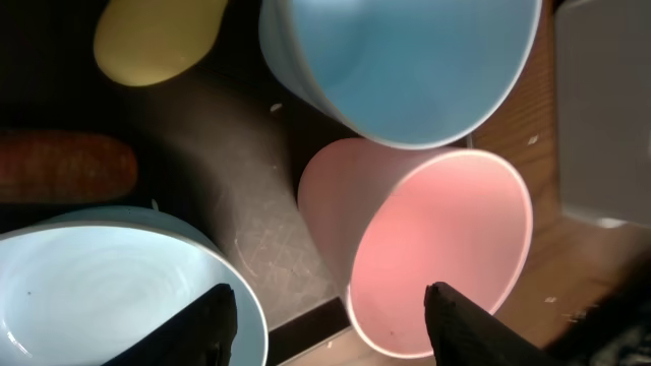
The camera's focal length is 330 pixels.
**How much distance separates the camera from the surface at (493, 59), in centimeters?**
about 10.2 centimeters

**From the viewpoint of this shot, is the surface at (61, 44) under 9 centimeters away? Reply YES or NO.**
NO

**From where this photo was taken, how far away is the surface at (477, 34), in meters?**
about 0.107 meters

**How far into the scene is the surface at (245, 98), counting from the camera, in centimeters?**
about 15.3 centimeters

